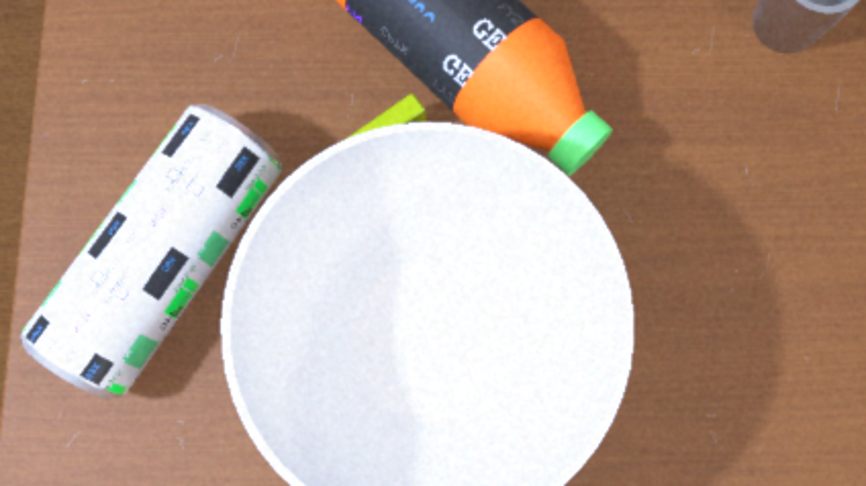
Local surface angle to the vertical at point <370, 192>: 26°
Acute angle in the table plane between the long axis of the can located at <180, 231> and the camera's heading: 37°
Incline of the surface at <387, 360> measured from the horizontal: 0°
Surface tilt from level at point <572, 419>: 69°
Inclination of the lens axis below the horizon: 78°
